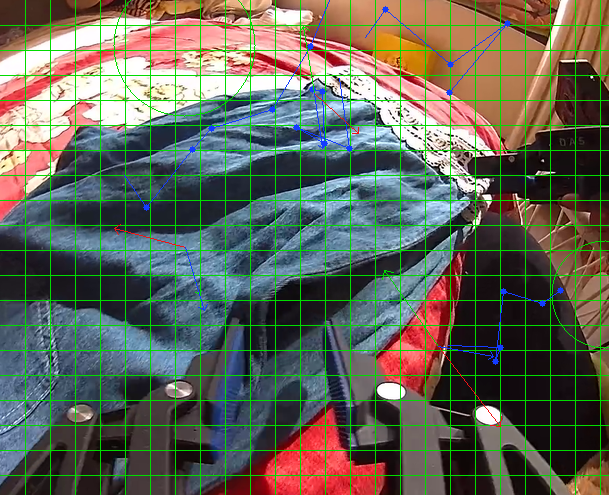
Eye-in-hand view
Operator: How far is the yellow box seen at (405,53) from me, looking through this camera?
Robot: 48.1 inches.
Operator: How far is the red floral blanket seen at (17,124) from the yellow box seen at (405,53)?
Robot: 56.8 inches.
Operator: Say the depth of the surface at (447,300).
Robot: 8.2 inches.
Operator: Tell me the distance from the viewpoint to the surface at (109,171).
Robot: 5.6 inches.
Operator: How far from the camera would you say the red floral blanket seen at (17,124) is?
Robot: 9.2 inches.
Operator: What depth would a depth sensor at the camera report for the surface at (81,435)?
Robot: 2.0 inches.
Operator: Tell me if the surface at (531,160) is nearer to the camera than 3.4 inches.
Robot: No.
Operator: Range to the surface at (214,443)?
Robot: 2.5 inches.
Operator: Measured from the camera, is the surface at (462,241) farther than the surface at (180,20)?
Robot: No.
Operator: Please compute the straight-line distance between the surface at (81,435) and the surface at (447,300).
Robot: 8.4 inches.
